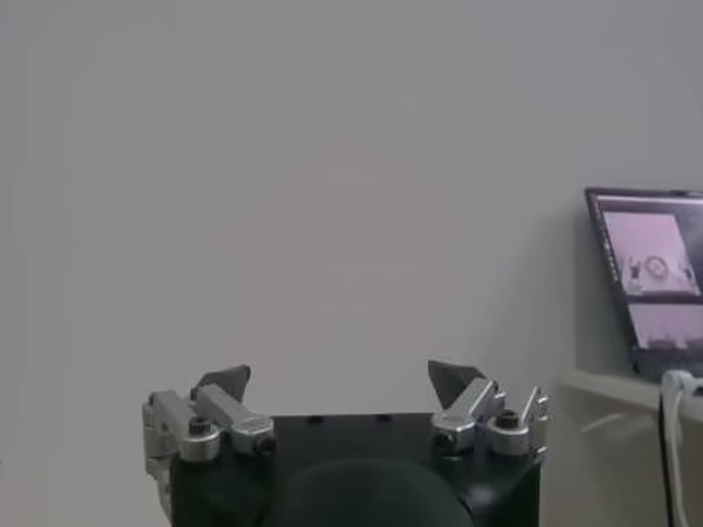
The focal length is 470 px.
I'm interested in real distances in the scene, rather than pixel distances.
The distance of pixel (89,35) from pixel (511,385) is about 70.0 cm.
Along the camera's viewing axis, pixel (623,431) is 55.7 cm out.
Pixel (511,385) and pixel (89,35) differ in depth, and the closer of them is pixel (89,35).
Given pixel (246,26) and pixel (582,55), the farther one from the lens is pixel (582,55).
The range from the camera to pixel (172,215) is 56.7 cm.
